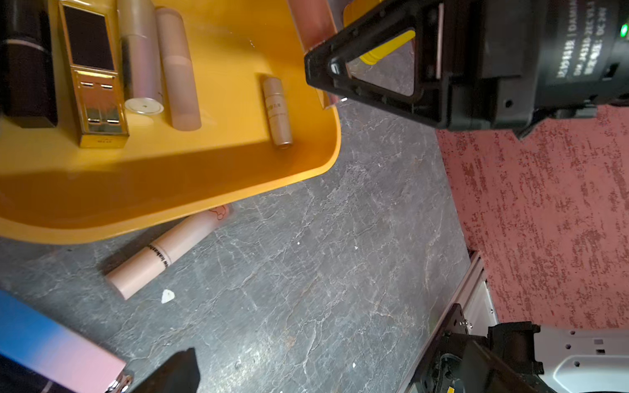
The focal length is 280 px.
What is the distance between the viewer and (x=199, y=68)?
25.0 centimetres

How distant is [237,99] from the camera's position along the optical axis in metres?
0.271

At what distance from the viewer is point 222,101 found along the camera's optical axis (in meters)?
0.259

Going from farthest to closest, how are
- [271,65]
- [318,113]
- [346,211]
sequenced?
1. [346,211]
2. [271,65]
3. [318,113]

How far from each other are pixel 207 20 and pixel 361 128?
237 millimetres

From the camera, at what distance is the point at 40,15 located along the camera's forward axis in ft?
0.553

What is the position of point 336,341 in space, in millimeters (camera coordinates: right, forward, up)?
(24, 301, -148)

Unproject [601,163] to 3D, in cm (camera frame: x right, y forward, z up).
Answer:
(54.4, 50.0, 5.8)

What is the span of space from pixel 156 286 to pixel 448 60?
0.714ft

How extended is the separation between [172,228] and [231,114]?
0.371ft

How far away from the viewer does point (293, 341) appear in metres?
0.264

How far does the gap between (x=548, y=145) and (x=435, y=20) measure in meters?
0.603

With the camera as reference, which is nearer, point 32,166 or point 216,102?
point 32,166

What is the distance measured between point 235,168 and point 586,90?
235 mm

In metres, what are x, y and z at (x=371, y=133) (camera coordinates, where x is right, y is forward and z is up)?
(0.089, 0.433, 0.091)

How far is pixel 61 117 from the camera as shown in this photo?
179mm

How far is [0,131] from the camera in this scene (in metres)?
0.161

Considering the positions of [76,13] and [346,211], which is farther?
[346,211]

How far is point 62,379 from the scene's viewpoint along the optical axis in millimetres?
145

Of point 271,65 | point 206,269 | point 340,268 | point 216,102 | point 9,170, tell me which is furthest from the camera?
point 340,268

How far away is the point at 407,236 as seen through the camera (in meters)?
0.450

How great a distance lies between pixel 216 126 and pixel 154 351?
0.167 metres

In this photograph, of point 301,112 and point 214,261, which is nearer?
point 214,261
